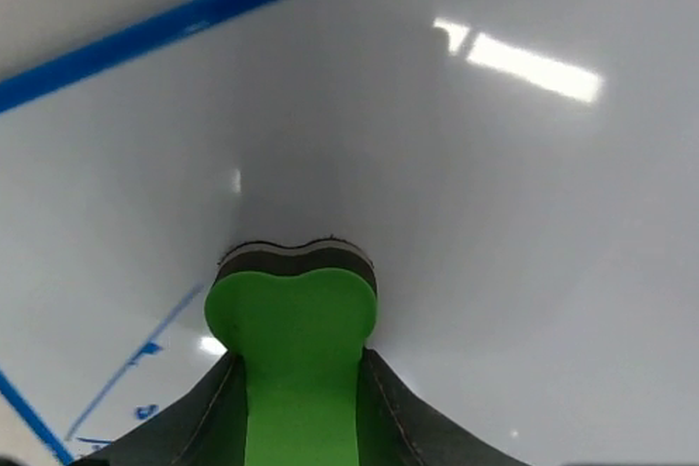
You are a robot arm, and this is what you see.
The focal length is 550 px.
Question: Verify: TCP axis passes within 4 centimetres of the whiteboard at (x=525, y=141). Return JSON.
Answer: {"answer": false}

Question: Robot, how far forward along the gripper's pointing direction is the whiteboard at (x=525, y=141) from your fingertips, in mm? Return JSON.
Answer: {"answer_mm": 25}

